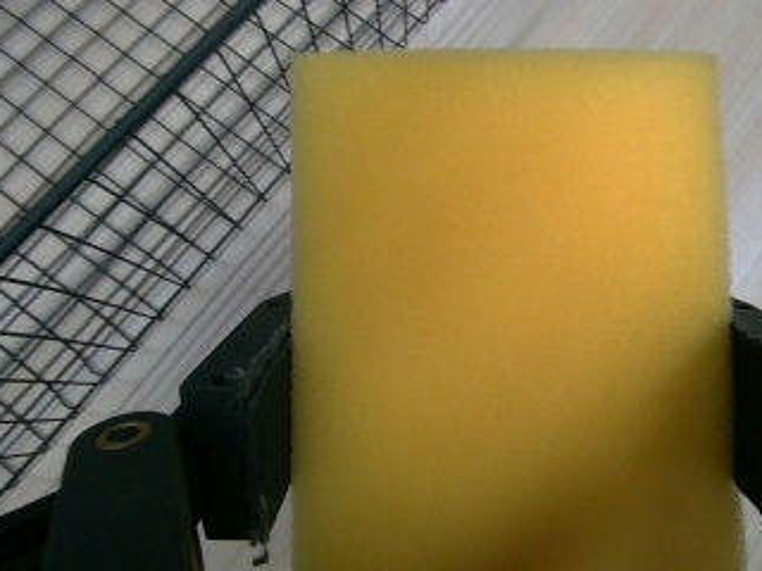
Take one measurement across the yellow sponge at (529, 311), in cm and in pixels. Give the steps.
Physical size ≈ 6.5 cm
Edges: (296, 311), (727, 311)
Size in the image = 727 − 296 = 431 px
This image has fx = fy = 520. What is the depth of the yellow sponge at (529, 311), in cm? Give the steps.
Distance = focal length × physical size ÷ size in the image = 520 × 6.5 ÷ 431 = 7.8 cm
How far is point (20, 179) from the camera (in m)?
0.181
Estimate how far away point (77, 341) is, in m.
0.167
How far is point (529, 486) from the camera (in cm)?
7.2
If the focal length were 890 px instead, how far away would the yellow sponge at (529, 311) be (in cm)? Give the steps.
Distance = focal length × physical size ÷ size in the image = 890 × 6.5 ÷ 431 = 13.4 cm
